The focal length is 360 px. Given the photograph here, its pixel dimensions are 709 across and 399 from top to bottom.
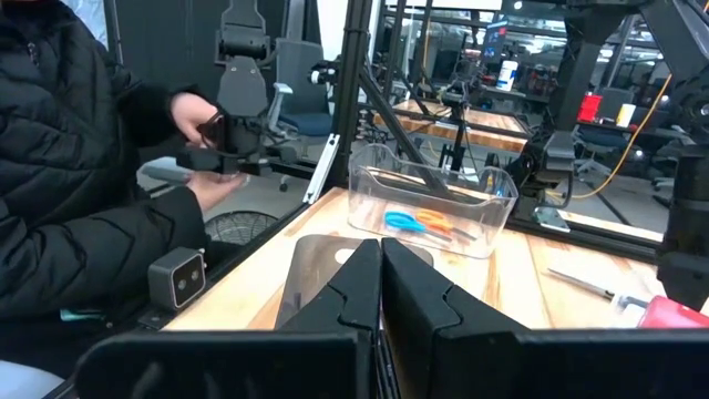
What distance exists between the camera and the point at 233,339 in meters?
0.035

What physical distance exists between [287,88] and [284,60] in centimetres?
22.5

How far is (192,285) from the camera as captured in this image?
357 mm

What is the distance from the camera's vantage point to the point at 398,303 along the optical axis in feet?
0.272

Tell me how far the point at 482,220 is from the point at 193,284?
389 mm

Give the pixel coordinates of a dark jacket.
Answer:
[76, 190]

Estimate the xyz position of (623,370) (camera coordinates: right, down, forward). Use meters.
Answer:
(0.026, 0.017, 0.035)

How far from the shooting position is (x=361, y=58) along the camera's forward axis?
653 mm

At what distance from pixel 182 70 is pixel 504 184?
2897 mm

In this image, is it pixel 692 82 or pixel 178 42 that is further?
pixel 178 42

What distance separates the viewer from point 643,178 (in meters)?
4.166

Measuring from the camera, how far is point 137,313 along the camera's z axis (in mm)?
362

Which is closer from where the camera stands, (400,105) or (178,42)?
(400,105)

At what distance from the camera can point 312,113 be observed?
2980 mm

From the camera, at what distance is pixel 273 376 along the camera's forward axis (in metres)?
0.035

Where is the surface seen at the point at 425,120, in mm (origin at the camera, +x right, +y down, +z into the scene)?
(350, -380, 1739)

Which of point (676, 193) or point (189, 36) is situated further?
point (189, 36)

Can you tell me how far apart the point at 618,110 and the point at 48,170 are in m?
4.316
